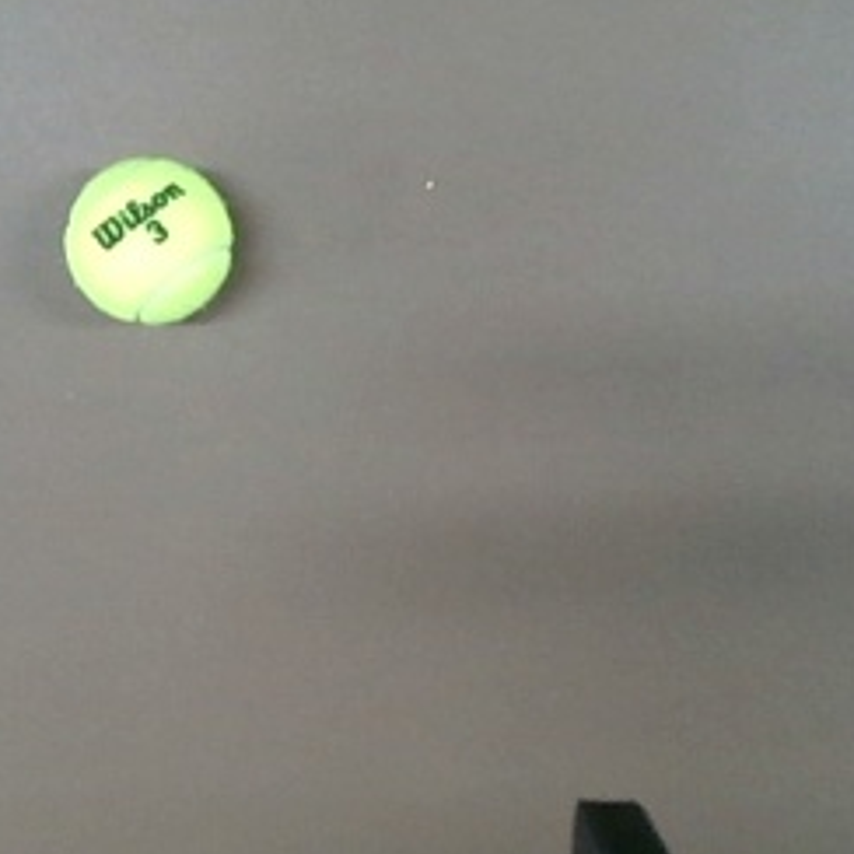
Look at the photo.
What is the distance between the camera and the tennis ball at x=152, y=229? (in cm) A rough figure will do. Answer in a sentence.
That's 54 cm.

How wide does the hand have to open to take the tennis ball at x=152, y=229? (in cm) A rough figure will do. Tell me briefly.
Roughly 7 cm.

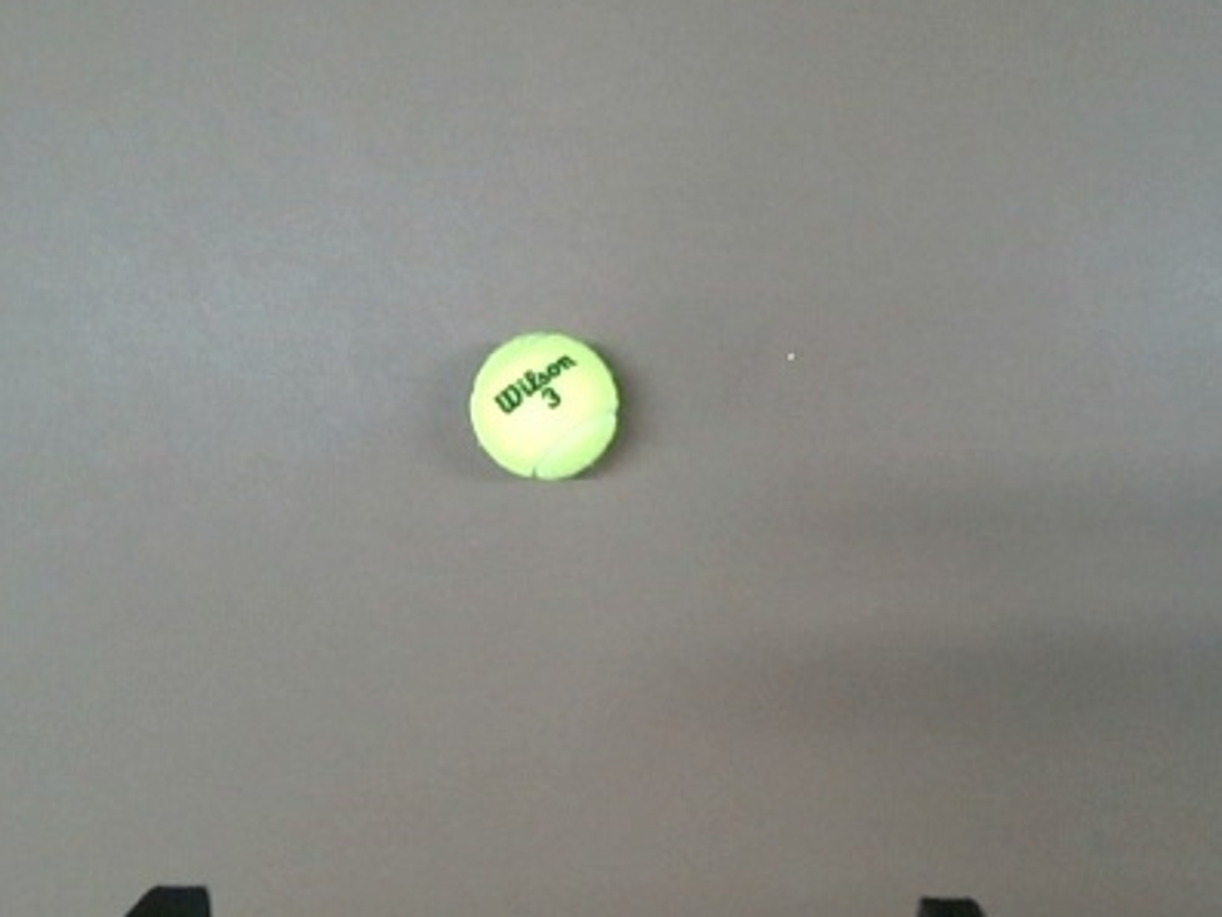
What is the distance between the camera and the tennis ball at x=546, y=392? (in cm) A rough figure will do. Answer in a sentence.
That's 54 cm.

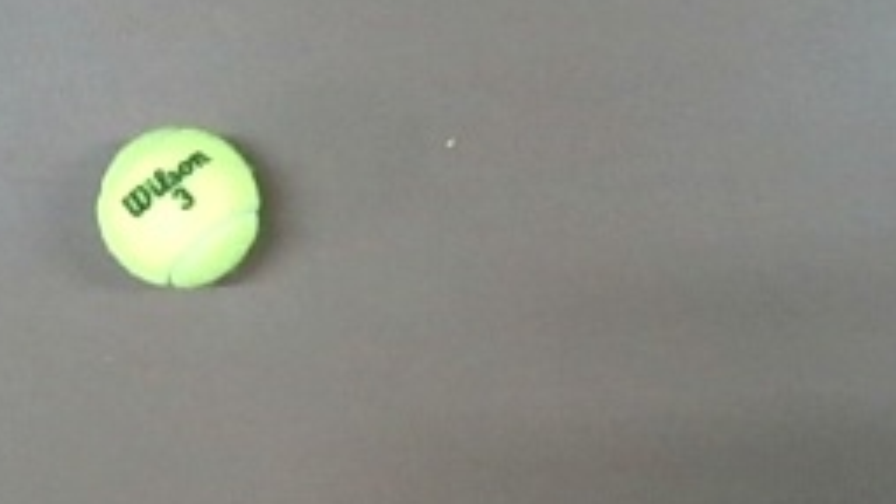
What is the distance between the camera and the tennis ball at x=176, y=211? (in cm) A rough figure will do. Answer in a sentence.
That's 56 cm.

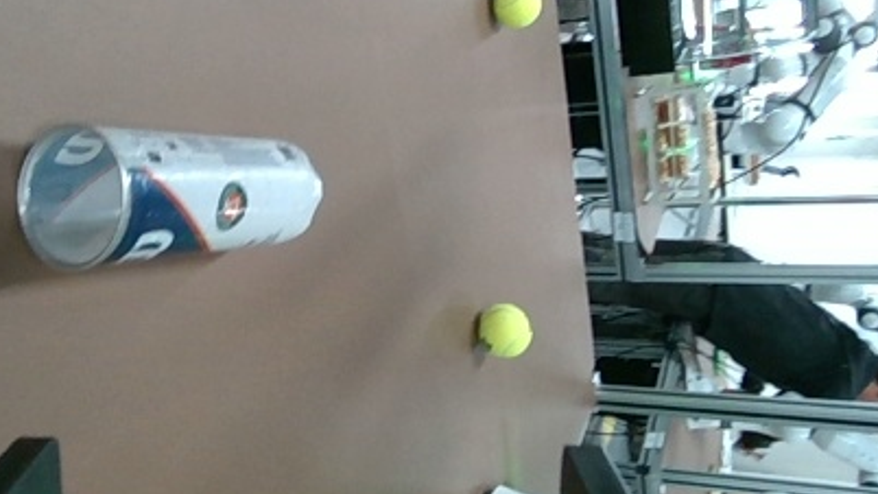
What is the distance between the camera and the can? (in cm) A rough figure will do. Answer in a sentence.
That's 51 cm.

